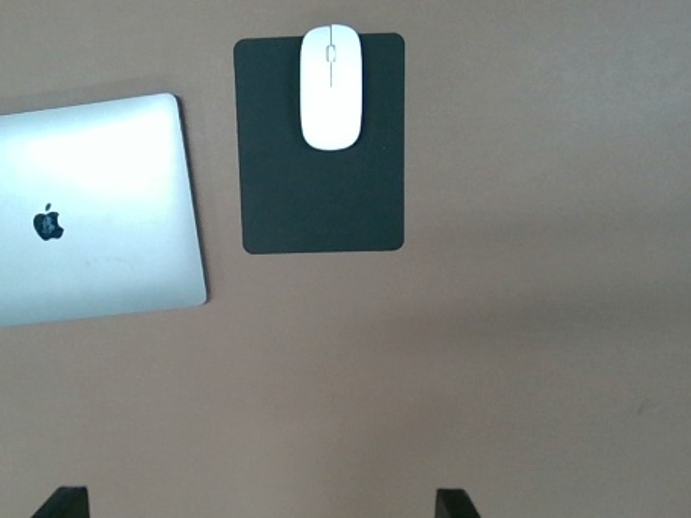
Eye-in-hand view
How far back from the lens is the spot at (206, 176)? Answer in a sentence. Answer: The spot at (206, 176) has a depth from the camera of 59.0 cm.
Calculate the distance from the spot at (550, 293) to the spot at (579, 14). Answer in a sentence. Answer: The distance separating the spot at (550, 293) and the spot at (579, 14) is roughly 27.0 cm.
For this image, determine the depth of the spot at (490, 312). Answer in a sentence. Answer: The spot at (490, 312) has a depth from the camera of 62.6 cm.
What distance separates the spot at (79, 34) from the camera? Answer in a sentence. Answer: The spot at (79, 34) sits 56.3 cm from the camera.
Quick one: depth of the spot at (99, 188)? Answer in a sentence. Answer: In camera coordinates, the spot at (99, 188) has a depth of 57.7 cm.
Give me the range from the camera to the spot at (550, 293). Answer in a sentence. Answer: The camera depth at the spot at (550, 293) is 62.7 cm.
